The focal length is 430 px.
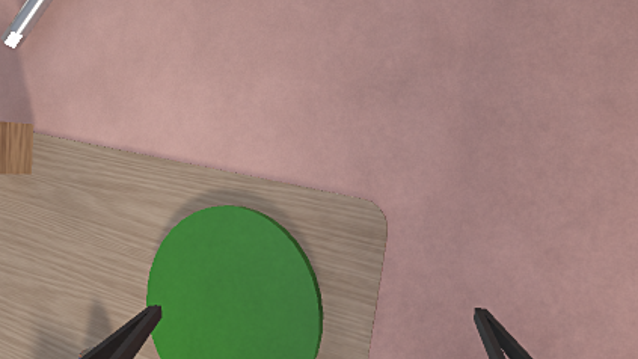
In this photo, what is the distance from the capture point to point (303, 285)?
19.3cm

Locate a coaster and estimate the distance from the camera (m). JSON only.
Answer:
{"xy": [236, 309], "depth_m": 0.209}

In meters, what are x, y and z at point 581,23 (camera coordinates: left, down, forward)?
(-0.096, -0.057, 0.146)

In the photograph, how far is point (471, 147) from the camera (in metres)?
0.17

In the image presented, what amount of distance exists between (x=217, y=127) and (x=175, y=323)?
9.8 centimetres

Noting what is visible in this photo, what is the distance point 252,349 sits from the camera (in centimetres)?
20.5

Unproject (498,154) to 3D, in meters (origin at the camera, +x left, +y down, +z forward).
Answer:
(-0.070, -0.010, 0.160)

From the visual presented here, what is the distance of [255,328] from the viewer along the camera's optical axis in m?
0.20

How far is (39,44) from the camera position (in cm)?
27.2

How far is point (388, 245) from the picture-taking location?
18.1 cm

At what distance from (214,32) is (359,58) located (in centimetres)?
7.9

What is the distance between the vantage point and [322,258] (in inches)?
7.61

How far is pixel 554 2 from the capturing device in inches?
5.88
